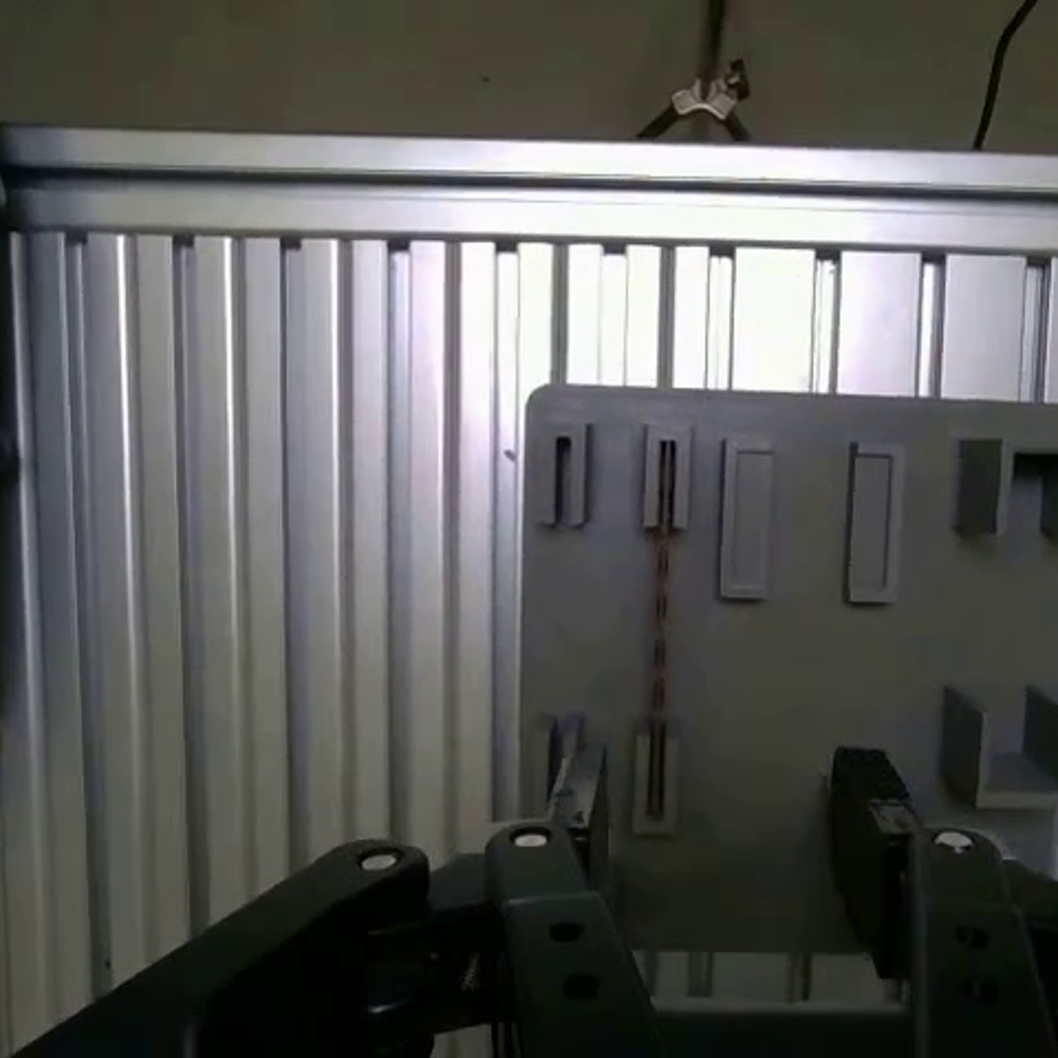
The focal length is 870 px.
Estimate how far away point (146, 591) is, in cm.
33.0
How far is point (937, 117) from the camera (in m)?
1.041
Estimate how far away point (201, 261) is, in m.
0.319
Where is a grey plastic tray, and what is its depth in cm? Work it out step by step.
Position in the image: (873, 549)
Endpoints: (800, 948), (820, 398)
Size in pixels = √((820 - 800)² + (948 - 398)²) = 550 px
Physical size ≈ 21.4 cm
Depth = focal length × physical size / size in pixels = 870 × 21.4 / 550 = 33.9 cm
